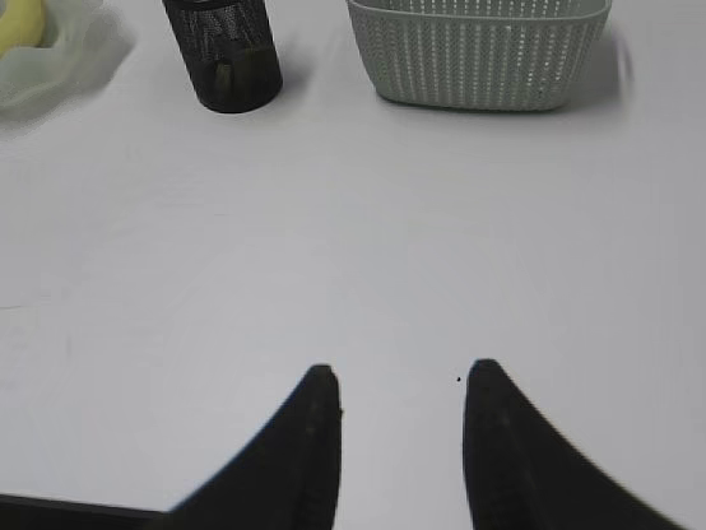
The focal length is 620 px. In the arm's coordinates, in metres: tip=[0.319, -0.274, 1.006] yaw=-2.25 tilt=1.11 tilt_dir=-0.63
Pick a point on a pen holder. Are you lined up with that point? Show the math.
Pen holder: at (222, 35)
Where the gripper would land if lowered vertically: below the image
Offset right in the image: about -0.146 m
Offset up in the image: about 0.395 m
Image right, in the arm's axes = (cos(yaw), sin(yaw)) = (cos(-2.25), sin(-2.25)) = (-0.628, -0.778)
Image up, in the arm's axes = (-sin(yaw), cos(yaw)) = (0.778, -0.628)
Move = offset right * image right + offset up * image up = -0.146 * (-0.628, -0.778) + 0.395 * (0.778, -0.628) = (0.399, -0.134) m
Goal = tip + move = (0.319, -0.274) + (0.399, -0.134) = (0.718, -0.408) m
Distance to move = sqrt(0.399^2 + (-0.134)^2) = 0.421 m
Lined up (within 0.02 m)? 0.421 >= 0.02, so no
